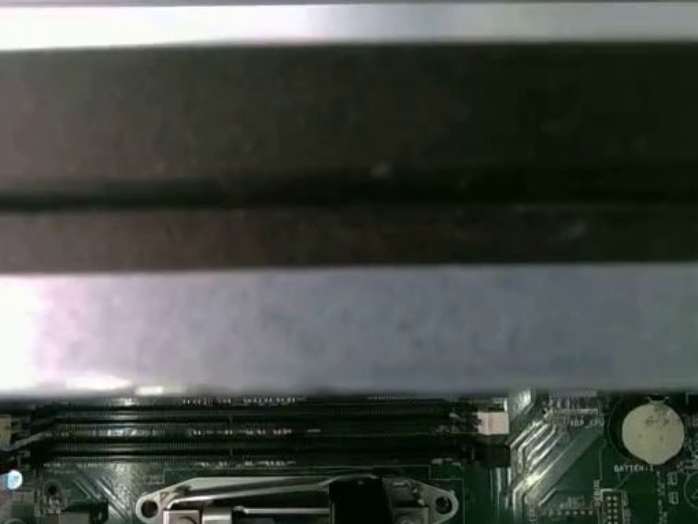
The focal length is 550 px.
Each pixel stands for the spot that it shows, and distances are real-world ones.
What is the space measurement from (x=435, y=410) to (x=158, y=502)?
9.3cm

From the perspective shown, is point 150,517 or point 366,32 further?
point 366,32

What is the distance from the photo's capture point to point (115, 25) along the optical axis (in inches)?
8.21

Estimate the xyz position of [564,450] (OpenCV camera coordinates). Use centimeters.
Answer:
(7.0, 6.1, 17.5)

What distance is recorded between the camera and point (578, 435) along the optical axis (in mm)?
176

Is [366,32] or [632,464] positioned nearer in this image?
[632,464]

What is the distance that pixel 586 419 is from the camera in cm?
17.7

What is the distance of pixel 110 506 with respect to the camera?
0.167 metres

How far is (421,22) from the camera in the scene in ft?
0.701

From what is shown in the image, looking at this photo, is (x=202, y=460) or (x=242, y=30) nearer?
(x=202, y=460)

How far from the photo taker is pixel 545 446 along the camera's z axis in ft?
0.574

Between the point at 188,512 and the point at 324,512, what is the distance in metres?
0.042

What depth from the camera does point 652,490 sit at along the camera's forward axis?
0.573 feet

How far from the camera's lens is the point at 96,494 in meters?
0.167

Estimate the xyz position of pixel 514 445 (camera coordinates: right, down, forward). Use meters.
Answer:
(0.054, 0.059, 0.175)

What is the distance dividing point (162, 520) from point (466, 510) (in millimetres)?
97

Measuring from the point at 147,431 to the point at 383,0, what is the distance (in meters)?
0.179

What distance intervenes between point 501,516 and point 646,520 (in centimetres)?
4.7

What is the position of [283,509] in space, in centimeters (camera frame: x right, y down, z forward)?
(-2.1, 7.7, 16.5)

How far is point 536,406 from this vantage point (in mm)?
176

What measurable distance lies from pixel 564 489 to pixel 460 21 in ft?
0.565
